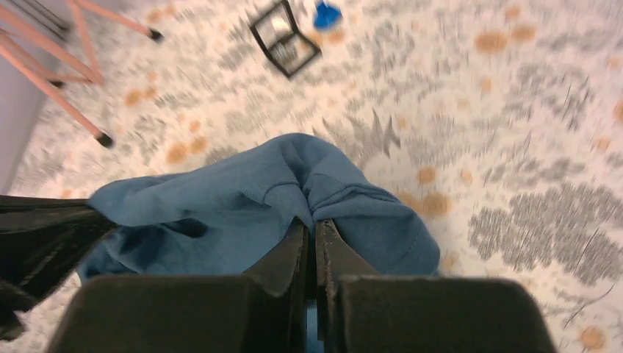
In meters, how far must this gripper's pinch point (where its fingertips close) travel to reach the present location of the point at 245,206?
0.045

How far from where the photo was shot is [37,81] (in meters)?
0.478

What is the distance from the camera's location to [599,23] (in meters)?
0.394

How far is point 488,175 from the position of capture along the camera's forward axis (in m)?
0.372

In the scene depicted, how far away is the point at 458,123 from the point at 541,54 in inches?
5.47

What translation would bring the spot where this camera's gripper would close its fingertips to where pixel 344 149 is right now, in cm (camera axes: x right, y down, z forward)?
(4.2, -6.0, 28.6)

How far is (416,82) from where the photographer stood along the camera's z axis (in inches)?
17.29

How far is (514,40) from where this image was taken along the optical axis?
1.373ft

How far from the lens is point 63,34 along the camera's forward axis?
78.9cm

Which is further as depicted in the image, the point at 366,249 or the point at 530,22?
the point at 530,22

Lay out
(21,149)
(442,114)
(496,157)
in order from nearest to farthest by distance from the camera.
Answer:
(496,157) → (442,114) → (21,149)

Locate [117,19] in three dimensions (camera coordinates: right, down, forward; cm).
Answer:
(-35.7, -29.1, 56.9)

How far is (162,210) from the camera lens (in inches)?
7.46

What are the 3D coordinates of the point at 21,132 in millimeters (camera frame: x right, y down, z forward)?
(-671, -109, 720)

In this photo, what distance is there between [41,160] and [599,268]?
2.898 feet

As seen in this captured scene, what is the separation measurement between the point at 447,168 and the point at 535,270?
0.461ft

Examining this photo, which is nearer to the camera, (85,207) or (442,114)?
(85,207)

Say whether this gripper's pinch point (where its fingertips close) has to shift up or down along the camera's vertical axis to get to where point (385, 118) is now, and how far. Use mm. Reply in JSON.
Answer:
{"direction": "up", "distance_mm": 103}

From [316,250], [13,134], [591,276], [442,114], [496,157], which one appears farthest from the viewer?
[13,134]

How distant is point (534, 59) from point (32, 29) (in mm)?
743

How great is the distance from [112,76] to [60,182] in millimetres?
233

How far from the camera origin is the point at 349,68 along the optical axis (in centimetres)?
48.0

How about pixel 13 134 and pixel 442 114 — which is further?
pixel 13 134

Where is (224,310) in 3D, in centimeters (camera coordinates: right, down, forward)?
(-0.9, 1.3, 3.2)

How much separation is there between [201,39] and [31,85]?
474 millimetres

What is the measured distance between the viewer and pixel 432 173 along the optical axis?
0.391m

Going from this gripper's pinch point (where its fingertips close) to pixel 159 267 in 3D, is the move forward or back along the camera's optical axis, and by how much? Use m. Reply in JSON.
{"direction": "forward", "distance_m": 0.090}
